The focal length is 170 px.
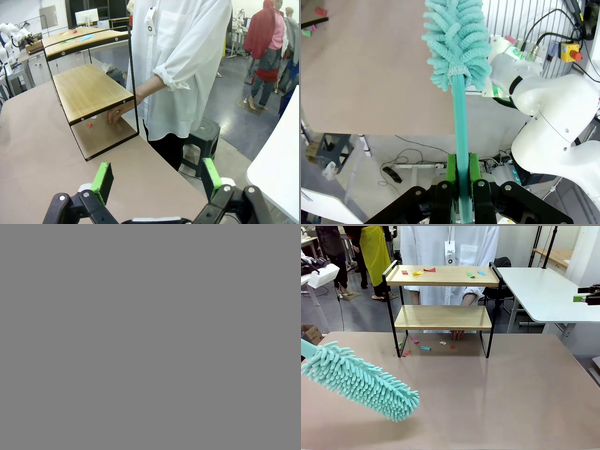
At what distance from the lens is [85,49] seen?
0.336 meters

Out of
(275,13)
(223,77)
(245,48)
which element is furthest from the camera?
(223,77)

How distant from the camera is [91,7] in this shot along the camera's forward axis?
5.461m

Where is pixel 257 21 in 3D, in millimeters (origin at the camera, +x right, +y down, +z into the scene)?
(1262, -1107, 1480)

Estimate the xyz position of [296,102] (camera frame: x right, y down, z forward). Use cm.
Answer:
(88.7, -8.0, 74.8)

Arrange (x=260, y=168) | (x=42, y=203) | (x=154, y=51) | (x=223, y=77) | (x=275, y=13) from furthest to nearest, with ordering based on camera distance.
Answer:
(x=223, y=77) > (x=275, y=13) > (x=154, y=51) > (x=260, y=168) > (x=42, y=203)

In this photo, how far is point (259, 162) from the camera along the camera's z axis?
0.462m

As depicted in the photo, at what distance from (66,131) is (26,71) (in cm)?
221.8

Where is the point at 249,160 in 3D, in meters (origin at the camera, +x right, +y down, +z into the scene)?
(0.962, 0.439, 1.403)

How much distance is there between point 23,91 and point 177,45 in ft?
9.617

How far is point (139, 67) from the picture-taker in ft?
2.203

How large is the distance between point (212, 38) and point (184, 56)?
10.4cm

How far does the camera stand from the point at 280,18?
128.2cm

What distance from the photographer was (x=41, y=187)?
0.410 m

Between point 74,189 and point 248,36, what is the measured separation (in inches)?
90.06

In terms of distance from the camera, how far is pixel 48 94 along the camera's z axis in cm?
85.0

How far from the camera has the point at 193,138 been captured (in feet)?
3.963

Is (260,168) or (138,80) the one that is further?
(138,80)

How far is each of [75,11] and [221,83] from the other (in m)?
5.849

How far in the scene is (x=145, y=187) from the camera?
42.9 cm

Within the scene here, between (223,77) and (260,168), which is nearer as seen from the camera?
(260,168)

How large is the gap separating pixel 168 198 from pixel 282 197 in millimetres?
352

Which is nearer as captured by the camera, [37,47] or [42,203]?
[42,203]
